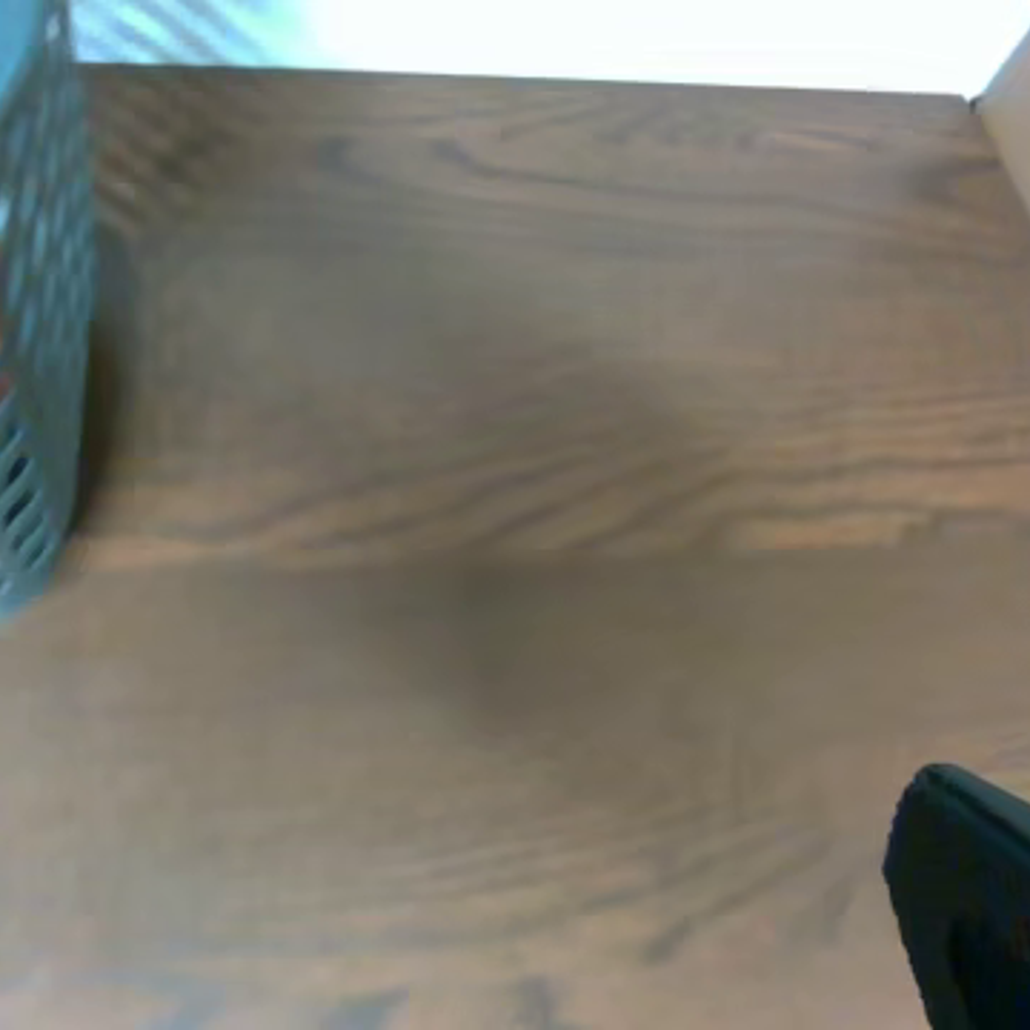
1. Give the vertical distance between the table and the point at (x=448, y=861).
Approximately 0 mm.
